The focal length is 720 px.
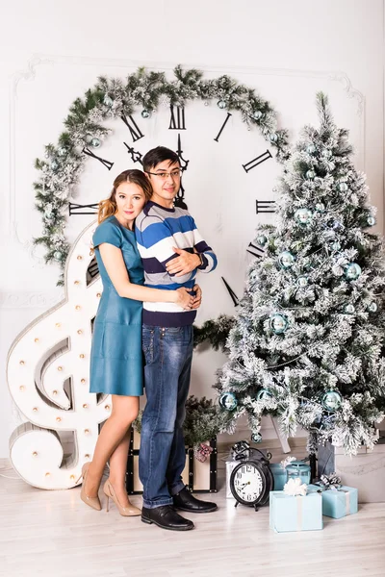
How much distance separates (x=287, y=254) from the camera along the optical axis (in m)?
2.91

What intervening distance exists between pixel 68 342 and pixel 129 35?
157 centimetres

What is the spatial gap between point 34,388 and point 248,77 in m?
1.93

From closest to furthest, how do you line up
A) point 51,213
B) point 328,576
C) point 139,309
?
1. point 328,576
2. point 139,309
3. point 51,213

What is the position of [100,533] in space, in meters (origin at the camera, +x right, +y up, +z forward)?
(-0.33, -0.89, 2.63)

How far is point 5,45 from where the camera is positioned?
136 inches

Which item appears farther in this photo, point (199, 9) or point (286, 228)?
point (199, 9)

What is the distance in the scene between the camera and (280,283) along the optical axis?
2967 millimetres

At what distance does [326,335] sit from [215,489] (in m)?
0.88

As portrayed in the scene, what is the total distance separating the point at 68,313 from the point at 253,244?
109 centimetres

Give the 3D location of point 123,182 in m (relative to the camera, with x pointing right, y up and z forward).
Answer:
(-0.27, 0.41, 2.81)

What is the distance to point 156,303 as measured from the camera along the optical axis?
274cm

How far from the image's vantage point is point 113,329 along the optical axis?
2826 mm

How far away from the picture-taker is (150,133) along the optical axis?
3.66 m

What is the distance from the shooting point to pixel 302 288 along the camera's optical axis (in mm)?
2902

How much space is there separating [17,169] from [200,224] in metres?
0.95

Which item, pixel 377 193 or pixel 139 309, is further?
pixel 377 193

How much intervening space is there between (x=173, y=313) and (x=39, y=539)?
0.94 meters

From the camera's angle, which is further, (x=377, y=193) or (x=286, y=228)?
(x=377, y=193)

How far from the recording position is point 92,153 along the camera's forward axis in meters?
3.60

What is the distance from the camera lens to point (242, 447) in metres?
3.12

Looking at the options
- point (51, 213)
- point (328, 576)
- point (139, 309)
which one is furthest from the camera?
point (51, 213)

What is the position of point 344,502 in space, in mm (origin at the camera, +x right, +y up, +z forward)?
(594, -839, 2838)
